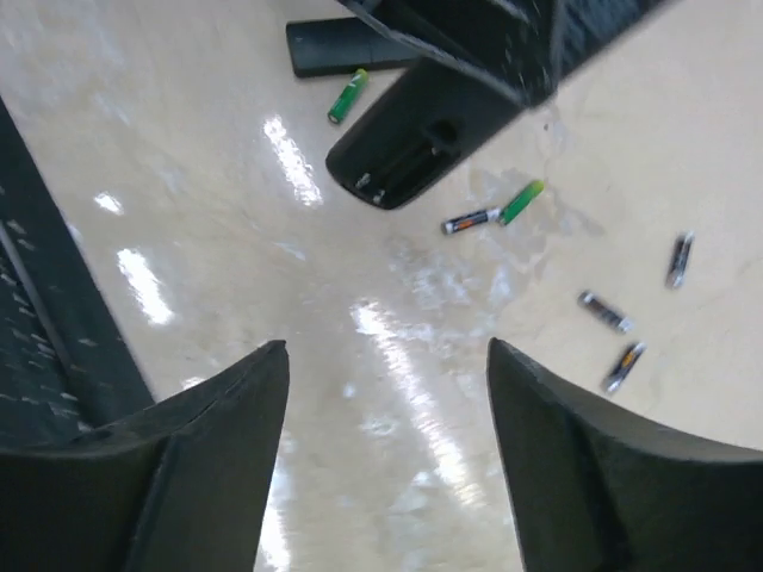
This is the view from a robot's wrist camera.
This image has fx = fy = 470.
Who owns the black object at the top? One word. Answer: Unknown
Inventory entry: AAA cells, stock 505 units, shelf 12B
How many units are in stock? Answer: 505 units
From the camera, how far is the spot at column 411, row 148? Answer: approximately 19.5 centimetres
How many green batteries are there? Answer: Two green batteries
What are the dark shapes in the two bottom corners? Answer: The gripper's fingers
